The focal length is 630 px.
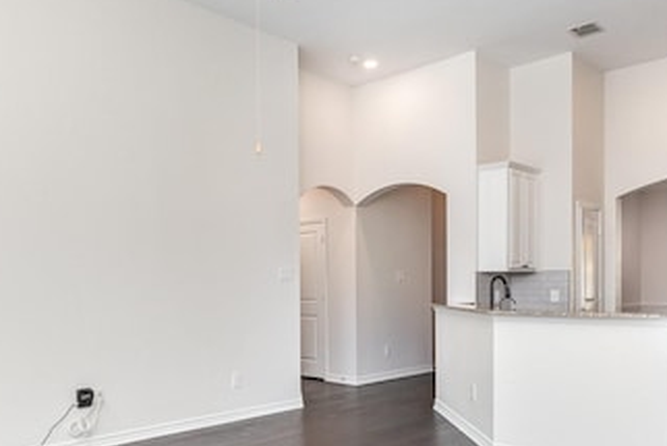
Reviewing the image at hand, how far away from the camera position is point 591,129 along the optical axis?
7.12m

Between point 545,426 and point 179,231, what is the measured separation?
9.83 feet

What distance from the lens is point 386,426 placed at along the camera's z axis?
16.6ft

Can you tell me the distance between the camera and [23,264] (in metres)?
3.96

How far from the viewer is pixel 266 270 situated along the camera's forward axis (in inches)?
220

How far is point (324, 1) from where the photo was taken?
5269mm

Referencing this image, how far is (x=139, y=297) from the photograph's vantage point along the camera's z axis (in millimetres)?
4605

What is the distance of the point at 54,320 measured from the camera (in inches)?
161

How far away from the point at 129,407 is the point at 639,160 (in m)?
5.86

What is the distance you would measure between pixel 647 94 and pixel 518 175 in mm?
1900

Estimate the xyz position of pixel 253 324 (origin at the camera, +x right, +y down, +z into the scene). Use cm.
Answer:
(-72, 90, 542)

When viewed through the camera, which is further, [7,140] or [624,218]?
[624,218]

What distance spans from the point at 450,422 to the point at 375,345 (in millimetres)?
2309

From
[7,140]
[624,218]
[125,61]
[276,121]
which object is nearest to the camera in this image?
[7,140]

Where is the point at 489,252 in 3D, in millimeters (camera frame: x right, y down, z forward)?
(1499, 313, 6344)

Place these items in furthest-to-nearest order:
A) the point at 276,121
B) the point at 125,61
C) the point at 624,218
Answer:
the point at 624,218, the point at 276,121, the point at 125,61

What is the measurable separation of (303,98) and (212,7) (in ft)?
5.37

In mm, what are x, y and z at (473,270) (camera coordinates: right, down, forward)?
(1373, 506, 6461)

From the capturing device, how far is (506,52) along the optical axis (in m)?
6.66

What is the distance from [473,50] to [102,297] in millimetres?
4272

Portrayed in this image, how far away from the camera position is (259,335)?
5.46 metres

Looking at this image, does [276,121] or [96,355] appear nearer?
[96,355]

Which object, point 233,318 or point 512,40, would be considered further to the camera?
point 512,40
